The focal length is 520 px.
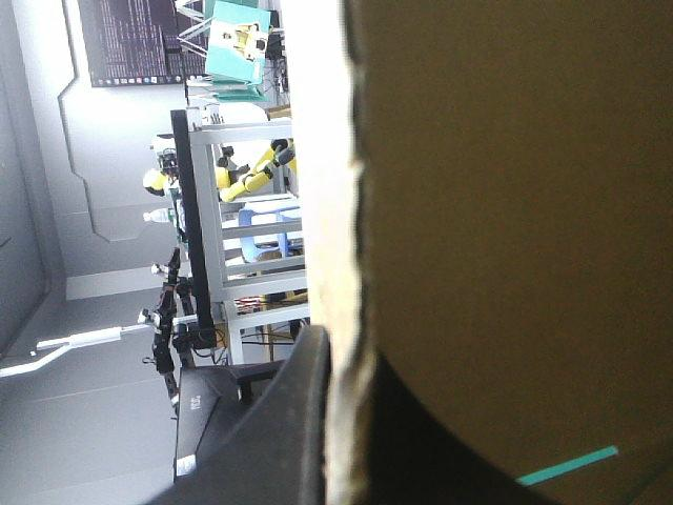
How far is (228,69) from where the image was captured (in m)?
3.068

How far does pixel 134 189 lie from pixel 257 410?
5.775 metres

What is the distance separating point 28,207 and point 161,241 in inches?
51.31

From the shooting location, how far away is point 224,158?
3513 millimetres

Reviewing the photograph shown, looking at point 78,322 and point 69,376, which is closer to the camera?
point 69,376

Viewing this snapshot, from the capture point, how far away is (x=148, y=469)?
316.4 cm

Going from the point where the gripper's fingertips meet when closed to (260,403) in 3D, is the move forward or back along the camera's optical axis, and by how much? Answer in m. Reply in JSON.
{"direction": "back", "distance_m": 0.035}

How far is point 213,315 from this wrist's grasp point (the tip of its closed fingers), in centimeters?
195.1

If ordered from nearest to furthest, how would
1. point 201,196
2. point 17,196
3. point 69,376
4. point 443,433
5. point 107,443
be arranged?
point 443,433
point 201,196
point 107,443
point 69,376
point 17,196

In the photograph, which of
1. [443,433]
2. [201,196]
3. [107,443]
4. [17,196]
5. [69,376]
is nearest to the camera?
[443,433]

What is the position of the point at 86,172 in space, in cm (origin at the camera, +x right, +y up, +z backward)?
(-248.8, 55.6, -531.1)

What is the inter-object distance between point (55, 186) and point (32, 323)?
1.381 meters

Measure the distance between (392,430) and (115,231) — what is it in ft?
19.773

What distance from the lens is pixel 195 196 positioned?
1774 millimetres

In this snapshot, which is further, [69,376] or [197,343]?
[69,376]

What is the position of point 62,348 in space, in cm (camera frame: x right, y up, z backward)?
(-115.2, -52.2, -224.3)

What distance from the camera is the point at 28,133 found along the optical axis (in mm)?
5052

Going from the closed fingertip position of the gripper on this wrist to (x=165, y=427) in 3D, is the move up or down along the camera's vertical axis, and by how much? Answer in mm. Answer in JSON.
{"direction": "down", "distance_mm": 1317}

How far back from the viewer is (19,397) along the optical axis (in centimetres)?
387.8

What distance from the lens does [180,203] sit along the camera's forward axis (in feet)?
6.047

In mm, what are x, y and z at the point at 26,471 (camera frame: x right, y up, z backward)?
(-1848, -1484, -3174)

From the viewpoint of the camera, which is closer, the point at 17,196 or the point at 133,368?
the point at 133,368

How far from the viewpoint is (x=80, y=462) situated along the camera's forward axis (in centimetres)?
323.5

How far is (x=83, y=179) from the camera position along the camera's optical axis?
5.333 m

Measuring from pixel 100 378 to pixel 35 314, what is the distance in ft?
5.881

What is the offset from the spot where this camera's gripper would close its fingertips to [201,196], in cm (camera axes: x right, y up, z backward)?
(-46.1, 13.9, -170.5)

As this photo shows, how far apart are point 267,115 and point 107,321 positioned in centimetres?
295.2
